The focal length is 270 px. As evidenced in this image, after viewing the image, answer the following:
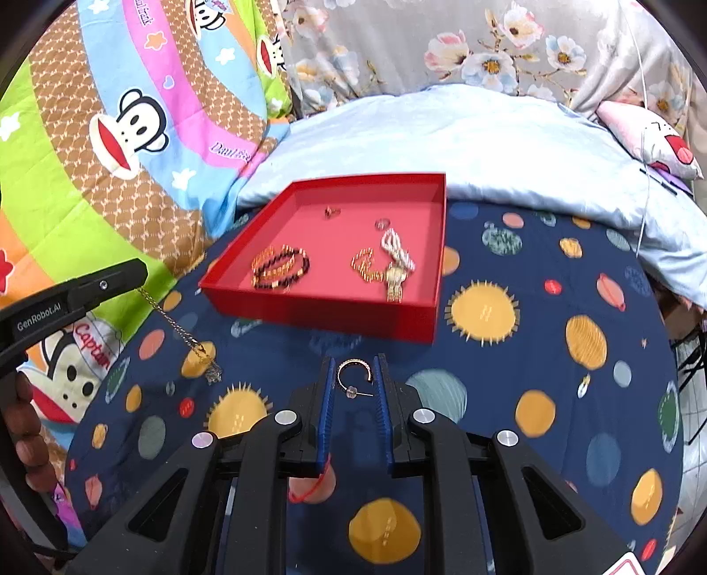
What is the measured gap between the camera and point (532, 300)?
0.735 ft

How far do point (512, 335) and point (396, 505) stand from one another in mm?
162

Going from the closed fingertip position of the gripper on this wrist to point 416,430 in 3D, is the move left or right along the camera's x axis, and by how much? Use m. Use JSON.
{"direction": "right", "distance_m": 0.017}

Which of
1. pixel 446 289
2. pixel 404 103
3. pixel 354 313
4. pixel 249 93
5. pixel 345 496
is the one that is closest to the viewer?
pixel 345 496

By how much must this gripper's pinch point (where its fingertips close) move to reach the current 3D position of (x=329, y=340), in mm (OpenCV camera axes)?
(-23, 1, 108)

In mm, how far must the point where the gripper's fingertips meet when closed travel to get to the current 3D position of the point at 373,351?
94

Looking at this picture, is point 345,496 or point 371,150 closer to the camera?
point 345,496

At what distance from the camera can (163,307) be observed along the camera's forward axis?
0.337 metres

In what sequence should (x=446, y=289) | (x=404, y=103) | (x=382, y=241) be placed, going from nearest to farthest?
(x=446, y=289) → (x=382, y=241) → (x=404, y=103)

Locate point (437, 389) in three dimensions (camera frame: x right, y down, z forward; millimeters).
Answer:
(61, 68, 190)

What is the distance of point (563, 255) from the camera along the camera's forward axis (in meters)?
0.255

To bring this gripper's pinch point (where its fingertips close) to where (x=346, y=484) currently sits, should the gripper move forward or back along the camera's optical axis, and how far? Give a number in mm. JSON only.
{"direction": "forward", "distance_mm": 26}

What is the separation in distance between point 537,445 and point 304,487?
0.168 meters

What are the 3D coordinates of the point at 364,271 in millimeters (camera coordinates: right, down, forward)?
(10, -28, 294)

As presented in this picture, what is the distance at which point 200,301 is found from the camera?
0.323 m

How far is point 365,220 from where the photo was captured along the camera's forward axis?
364mm

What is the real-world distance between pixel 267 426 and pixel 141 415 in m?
0.270

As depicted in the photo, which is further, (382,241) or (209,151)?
(209,151)

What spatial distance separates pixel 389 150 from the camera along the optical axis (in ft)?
1.527

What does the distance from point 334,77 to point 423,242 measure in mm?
1030

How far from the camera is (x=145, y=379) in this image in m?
0.246

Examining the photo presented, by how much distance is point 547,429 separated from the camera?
0.476 ft

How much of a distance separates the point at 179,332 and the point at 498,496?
1.132ft

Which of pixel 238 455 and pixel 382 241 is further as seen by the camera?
pixel 382 241

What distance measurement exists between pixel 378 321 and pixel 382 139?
480 mm

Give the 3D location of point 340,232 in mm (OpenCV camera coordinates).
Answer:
(-19, -87, 358)

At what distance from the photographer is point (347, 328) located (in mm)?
232
